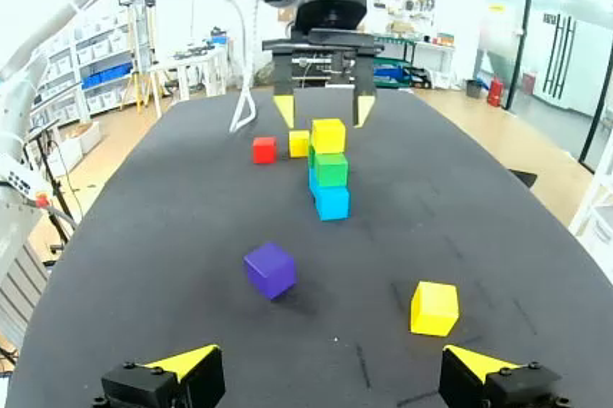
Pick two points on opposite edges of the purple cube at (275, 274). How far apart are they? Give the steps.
Physical size ≈ 4.2 cm
Endpoints: (256, 249), (287, 290)
Size in the image = sqrt((287 - 256)^2 + (290 - 249)^2) = 51 px
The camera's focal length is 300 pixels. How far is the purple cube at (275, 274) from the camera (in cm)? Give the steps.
Distance from the camera = focal length * physical size / size in the image = 300 * 4.2 / 51 = 24.7 cm
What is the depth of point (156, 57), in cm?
292.9
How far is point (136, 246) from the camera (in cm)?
27.4
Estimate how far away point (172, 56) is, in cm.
186.9
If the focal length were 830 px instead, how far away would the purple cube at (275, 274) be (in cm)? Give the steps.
Distance from the camera = focal length * physical size / size in the image = 830 * 4.2 / 51 = 68.4 cm
